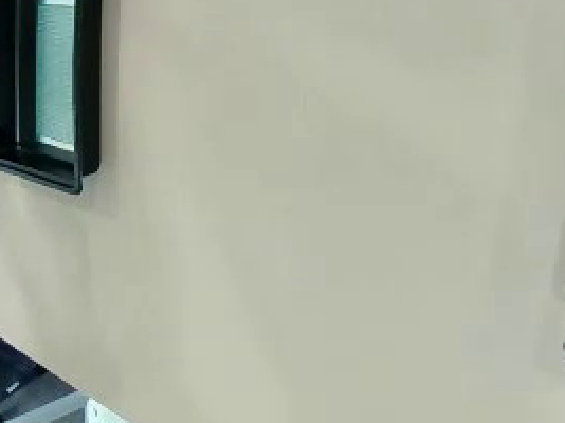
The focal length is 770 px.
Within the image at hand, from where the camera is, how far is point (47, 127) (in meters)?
0.60

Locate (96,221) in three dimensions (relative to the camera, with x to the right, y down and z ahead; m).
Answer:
(-0.145, 0.007, 0.579)

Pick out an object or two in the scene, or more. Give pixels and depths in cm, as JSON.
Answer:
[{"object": "table", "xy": [314, 32], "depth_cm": 41.7}]

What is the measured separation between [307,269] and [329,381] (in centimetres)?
7.1

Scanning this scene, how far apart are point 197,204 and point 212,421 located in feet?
0.53

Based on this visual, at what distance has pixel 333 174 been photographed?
0.43 metres

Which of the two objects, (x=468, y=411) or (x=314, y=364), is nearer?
(x=468, y=411)

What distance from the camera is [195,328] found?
0.53 metres

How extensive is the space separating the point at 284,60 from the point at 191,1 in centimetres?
8.5

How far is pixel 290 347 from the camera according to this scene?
0.47 metres

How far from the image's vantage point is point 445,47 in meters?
0.37

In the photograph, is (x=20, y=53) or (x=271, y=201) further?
(x=20, y=53)

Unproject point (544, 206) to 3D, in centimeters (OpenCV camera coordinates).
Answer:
(12.6, -0.3, 34.9)

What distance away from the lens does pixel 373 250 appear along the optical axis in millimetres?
418

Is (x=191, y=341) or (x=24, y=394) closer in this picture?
(x=191, y=341)

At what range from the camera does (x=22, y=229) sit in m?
0.65

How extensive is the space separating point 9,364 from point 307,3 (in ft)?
7.82

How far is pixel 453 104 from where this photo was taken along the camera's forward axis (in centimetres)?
37.1
